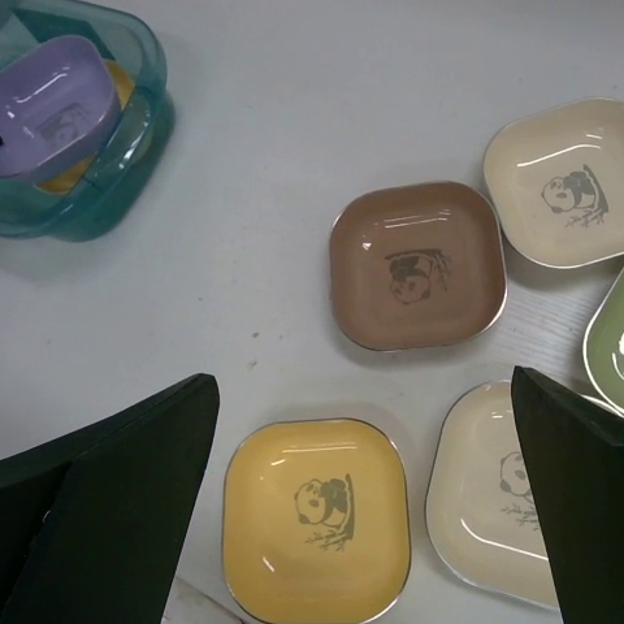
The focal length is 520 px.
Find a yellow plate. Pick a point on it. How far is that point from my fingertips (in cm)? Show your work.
Where the fingertips would meet: at (364, 382), depth ≈ 14.9 cm
Yellow plate: at (317, 549), depth ≈ 39.4 cm
Forward = object depth - fingertip depth = 39.4 - 14.9 = 24.5 cm
Right of the fingertips ≈ -4.4 cm
Down from the fingertips ≈ 16.0 cm
Straight-line distance = √(forward² + right² + down²) = √(24.5² + (-4.4)² + 16.0²) = 29.6 cm
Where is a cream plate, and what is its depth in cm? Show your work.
Location: (583, 178)
Opposite edges: (560, 108), (608, 257)
Span in pixels = √((608 - 560)² + (257 - 108)²) = 157 px
Actual span ≈ 13.9 cm
Distance from the camera = focal length × actual span / span in pixels = 520 × 13.9 / 157 = 46.0 cm
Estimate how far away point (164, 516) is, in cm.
11.2
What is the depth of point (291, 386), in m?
0.444
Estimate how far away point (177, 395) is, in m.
0.122
